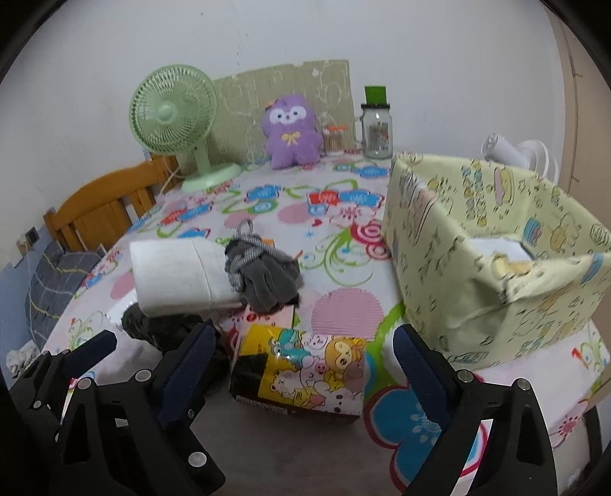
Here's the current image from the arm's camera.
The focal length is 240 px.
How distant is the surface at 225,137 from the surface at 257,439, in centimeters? The distance is about 71.9 centimeters.
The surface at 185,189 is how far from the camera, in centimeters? That's 53.4 centimeters.
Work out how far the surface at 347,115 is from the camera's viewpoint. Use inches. About 22.6 inches from the camera.
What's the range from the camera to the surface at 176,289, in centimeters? The camera is 14.9 centimeters from the surface at 176,289.
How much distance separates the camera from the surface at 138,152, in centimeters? Maybe 59.5 centimeters.
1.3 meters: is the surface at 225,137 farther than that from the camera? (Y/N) N
